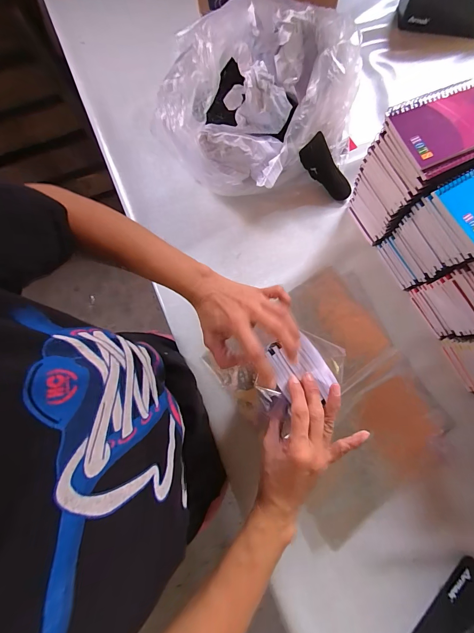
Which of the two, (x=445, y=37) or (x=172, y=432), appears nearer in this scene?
(x=172, y=432)

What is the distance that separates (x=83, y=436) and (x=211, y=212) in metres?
0.392

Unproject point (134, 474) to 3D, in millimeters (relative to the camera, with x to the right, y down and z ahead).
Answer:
(-71, 111, 254)

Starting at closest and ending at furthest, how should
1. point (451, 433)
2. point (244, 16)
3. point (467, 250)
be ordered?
point (467, 250), point (244, 16), point (451, 433)

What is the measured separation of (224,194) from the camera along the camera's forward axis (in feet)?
1.600

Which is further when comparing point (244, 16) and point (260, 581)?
point (244, 16)

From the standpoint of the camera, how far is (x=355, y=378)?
0.470m

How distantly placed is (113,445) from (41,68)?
112.2 centimetres

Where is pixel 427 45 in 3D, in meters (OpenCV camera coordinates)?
(0.409, -0.585, 0.519)

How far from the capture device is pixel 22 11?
29.96 inches

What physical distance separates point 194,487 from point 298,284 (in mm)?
401

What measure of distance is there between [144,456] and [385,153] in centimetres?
41.0

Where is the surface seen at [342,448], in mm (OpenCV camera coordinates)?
(122, 140, 340)

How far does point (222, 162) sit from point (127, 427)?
398 millimetres

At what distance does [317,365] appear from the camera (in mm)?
353

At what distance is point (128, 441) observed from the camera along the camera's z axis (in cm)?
25.7

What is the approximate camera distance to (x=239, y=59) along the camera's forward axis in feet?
1.408

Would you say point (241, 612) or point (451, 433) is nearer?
point (241, 612)

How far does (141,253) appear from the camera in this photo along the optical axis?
1.151 ft

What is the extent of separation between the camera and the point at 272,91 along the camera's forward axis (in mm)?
423

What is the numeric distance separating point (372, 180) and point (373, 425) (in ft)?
1.222

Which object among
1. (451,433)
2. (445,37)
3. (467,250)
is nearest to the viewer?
(467,250)

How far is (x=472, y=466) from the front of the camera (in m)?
0.440
